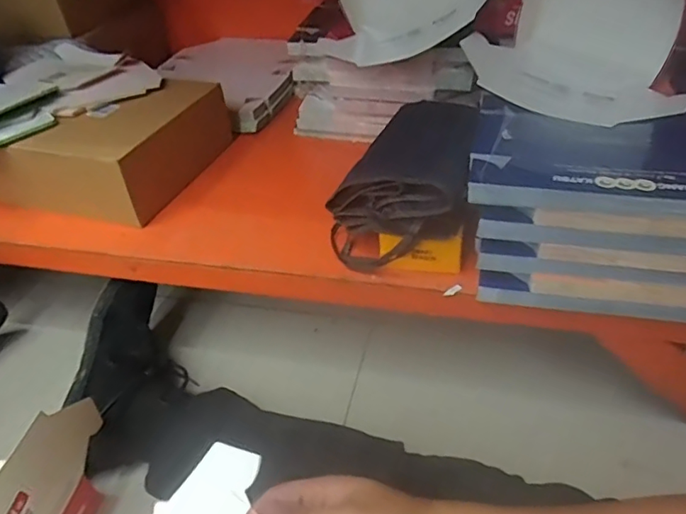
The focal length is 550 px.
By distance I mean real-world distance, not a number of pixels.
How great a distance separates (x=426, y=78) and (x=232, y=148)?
31.6cm

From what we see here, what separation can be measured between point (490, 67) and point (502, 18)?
5.91 inches

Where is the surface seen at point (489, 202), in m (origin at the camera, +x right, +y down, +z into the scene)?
(0.140, -0.053, 0.517)

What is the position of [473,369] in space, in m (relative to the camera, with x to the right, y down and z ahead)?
(0.177, 0.153, 0.736)

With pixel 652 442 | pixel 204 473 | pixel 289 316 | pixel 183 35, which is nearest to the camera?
pixel 204 473

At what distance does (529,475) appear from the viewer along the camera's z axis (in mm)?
696

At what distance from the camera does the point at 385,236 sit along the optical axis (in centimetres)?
60.3

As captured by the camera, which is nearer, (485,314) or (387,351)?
(485,314)

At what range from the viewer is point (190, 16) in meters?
1.191

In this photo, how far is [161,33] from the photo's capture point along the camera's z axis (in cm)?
123.3

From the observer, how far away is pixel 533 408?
71.3cm

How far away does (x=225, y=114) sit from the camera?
2.820 ft

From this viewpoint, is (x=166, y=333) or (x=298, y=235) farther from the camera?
(x=166, y=333)

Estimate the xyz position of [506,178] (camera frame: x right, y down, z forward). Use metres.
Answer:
(0.154, -0.074, 0.508)

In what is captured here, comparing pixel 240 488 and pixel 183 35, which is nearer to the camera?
pixel 240 488

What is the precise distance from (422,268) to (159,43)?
3.081 ft

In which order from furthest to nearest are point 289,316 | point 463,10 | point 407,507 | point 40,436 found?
point 289,316 → point 463,10 → point 40,436 → point 407,507

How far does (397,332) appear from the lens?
0.772 meters

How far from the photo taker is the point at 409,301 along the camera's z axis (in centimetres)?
62.3

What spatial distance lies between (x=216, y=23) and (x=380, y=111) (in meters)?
0.536

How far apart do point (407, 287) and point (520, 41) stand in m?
0.379

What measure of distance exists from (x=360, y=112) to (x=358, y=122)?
0.056 ft

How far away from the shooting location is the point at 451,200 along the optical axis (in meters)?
0.546
